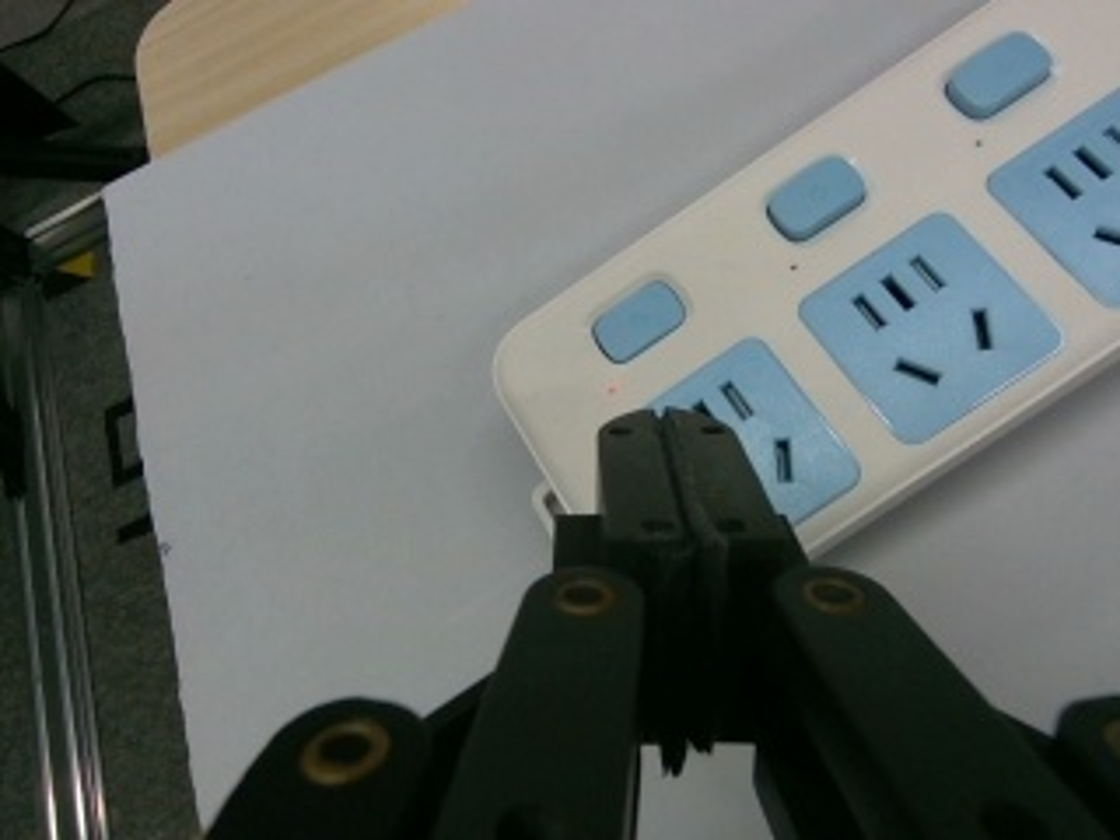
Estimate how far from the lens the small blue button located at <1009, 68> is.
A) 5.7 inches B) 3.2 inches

A

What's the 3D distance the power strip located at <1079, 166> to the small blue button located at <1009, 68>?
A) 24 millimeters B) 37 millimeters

A

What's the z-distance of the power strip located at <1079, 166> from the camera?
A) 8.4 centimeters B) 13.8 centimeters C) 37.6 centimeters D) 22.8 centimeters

B

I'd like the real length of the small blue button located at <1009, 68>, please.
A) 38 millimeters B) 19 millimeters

B

